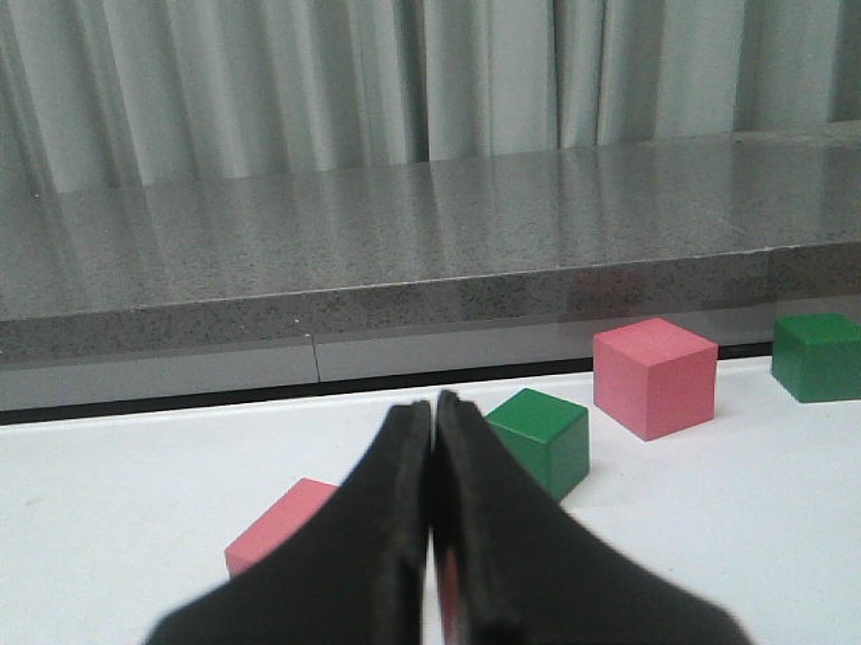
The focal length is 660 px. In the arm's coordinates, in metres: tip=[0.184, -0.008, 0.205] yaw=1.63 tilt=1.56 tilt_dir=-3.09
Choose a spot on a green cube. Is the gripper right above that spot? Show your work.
Green cube: pixel (541, 440)
Spot straight below the gripper: below the picture
Error right in the picture ≈ 0.065 m
Error up in the picture ≈ 0.235 m
Picture right, in the arm's axes = (cos(yaw), sin(yaw)) = (cos(1.63), sin(1.63)) = (-0.059, 0.998)
Picture up, in the arm's axes = (-sin(yaw), cos(yaw)) = (-0.998, -0.059)
Move = error right × picture right + error up × picture up = 0.065 × (-0.059, 0.998) + 0.235 × (-0.998, -0.059) = (-0.238, 0.051) m
New position = tip + move = (0.184, -0.008) + (-0.238, 0.051) = (-0.054, 0.043) m
Length of the move = √((-0.238)² + 0.051²) = 0.243 m
Lined up (within 0.02 m)? 0.243 ≥ 0.02, so no
